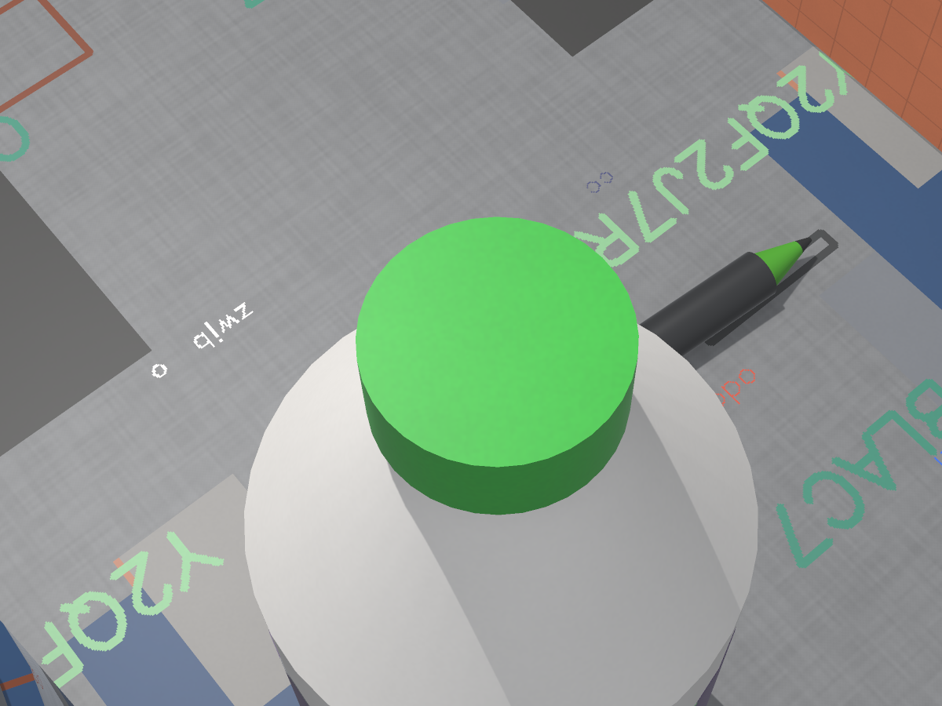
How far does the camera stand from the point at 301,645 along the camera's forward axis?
20.6 cm

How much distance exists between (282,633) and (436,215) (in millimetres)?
174

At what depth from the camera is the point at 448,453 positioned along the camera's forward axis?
0.554 ft

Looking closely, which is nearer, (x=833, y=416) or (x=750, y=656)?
(x=750, y=656)

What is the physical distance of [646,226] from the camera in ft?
1.20

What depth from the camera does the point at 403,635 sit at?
196mm

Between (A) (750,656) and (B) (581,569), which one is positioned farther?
(A) (750,656)

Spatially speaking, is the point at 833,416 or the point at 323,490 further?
the point at 833,416

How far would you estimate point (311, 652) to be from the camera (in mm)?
205

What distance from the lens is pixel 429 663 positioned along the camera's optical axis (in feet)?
0.64

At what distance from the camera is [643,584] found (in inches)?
7.72

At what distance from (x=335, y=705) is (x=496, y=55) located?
0.714 ft

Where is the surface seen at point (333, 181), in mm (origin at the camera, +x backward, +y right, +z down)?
(-374, -31, -39)

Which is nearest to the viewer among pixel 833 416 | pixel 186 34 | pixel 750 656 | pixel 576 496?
pixel 576 496

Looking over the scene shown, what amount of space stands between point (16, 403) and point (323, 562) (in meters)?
0.17

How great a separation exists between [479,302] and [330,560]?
0.137 feet

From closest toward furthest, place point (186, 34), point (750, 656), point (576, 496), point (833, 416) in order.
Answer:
point (576, 496) < point (750, 656) < point (833, 416) < point (186, 34)

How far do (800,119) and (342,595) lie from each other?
218mm

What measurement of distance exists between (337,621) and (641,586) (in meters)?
0.04

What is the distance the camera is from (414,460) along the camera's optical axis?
0.17 metres

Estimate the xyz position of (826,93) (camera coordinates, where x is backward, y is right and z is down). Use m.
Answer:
(-0.382, 0.082, -0.060)

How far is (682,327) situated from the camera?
1.126 feet

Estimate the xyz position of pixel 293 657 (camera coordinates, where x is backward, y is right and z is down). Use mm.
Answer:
(-208, -22, 38)
